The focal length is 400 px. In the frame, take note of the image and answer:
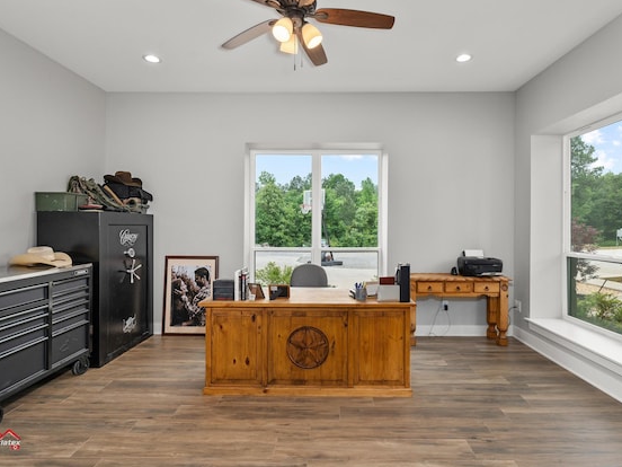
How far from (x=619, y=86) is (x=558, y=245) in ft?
6.14

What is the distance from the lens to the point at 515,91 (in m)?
4.70

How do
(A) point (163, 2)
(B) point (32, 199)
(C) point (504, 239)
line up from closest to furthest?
1. (A) point (163, 2)
2. (B) point (32, 199)
3. (C) point (504, 239)

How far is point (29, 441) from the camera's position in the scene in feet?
8.15

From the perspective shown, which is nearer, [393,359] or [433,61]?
[393,359]

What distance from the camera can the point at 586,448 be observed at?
234 cm

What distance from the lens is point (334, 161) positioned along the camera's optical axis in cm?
508

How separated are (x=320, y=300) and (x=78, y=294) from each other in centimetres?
213

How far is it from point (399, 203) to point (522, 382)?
2.31 m

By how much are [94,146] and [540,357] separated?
5.38 m

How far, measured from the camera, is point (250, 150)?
5.09 m

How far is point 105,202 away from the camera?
13.8ft

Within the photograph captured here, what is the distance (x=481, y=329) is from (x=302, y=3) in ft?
13.4

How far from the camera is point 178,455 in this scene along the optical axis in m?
2.32

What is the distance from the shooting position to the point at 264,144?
4964 millimetres

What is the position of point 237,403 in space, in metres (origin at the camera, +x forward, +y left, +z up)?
(2.98, 0.54, -1.25)

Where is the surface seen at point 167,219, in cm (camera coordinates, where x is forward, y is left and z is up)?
(493, 175, 17)

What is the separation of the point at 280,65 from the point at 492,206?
2955mm

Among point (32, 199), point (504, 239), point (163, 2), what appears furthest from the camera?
point (504, 239)

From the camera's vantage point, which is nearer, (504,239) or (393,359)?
(393,359)

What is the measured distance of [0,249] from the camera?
3.40m

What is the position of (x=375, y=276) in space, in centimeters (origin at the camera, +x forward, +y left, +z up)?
(501, -82, -55)

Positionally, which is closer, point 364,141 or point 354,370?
point 354,370
